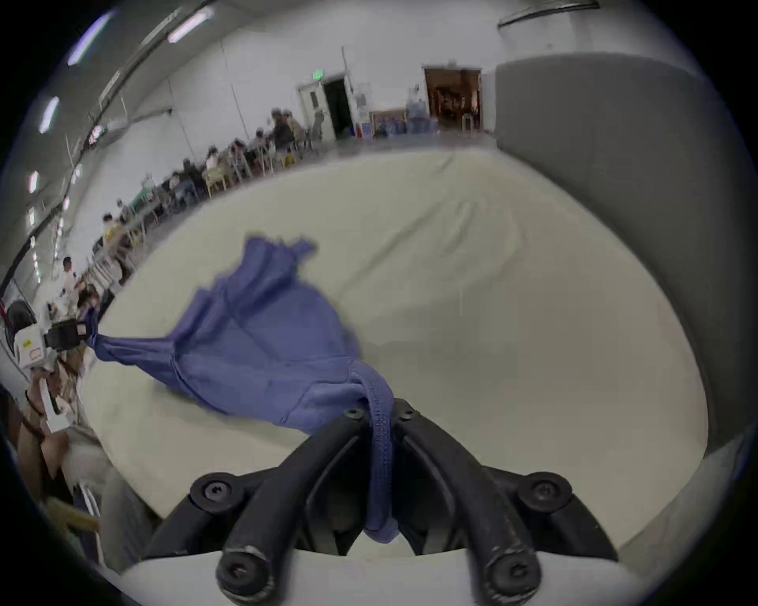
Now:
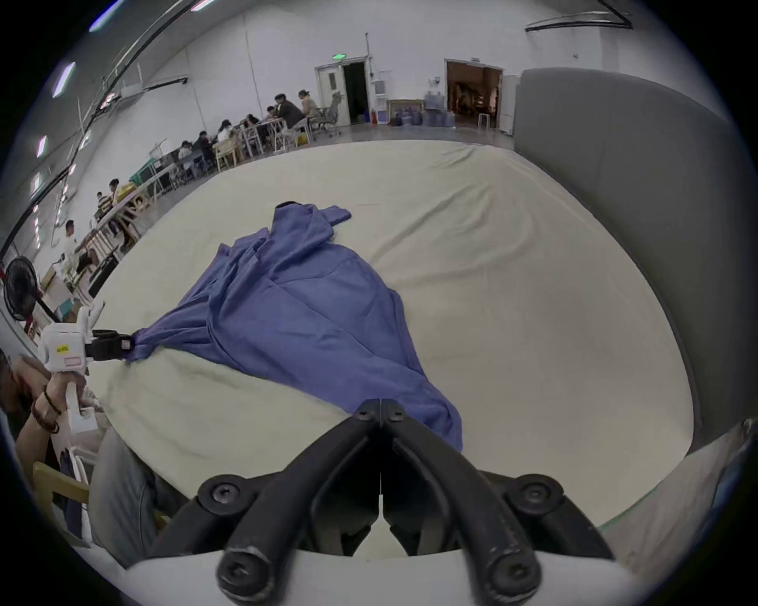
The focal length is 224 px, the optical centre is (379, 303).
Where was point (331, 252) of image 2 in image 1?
[295, 290]
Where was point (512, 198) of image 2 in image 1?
[496, 203]
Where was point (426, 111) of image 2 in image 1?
[409, 120]
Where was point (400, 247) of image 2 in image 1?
[372, 276]
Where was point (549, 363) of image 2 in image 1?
[540, 397]
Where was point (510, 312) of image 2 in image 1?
[493, 342]
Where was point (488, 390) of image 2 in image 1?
[467, 436]
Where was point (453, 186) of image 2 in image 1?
[432, 198]
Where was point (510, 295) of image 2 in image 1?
[494, 320]
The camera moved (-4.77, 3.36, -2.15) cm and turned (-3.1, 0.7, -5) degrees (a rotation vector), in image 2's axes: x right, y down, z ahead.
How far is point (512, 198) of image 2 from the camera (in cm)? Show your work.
Match in image 1: (496, 203)
Lens distortion: too large to triangulate
Depth ≈ 50.1 cm
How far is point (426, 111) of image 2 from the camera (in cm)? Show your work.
Match in image 1: (409, 120)
Lens distortion: too large to triangulate
Depth ≈ 423.6 cm
